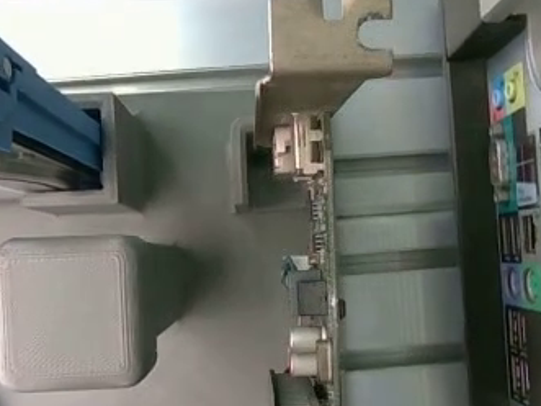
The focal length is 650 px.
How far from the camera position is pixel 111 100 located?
22.3 centimetres

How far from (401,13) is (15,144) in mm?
175

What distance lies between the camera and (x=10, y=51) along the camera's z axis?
0.476ft

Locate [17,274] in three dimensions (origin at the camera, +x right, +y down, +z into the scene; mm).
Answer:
(-47, 13, 119)

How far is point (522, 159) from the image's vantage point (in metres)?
0.225

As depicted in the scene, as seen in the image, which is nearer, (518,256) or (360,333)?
(518,256)

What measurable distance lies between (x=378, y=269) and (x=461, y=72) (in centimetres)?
8.4

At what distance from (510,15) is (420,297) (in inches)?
4.46

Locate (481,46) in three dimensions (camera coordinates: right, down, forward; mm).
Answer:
(77, -57, 240)

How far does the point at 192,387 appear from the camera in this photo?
0.839 ft

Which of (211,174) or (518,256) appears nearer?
(518,256)

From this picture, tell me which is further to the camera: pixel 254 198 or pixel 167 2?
pixel 167 2

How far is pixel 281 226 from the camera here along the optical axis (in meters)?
0.261

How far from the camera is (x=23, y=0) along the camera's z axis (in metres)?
0.273

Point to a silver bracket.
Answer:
(324, 51)

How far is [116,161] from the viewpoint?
0.223m

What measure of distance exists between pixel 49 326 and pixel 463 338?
0.627 feet

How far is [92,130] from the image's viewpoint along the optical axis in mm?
218
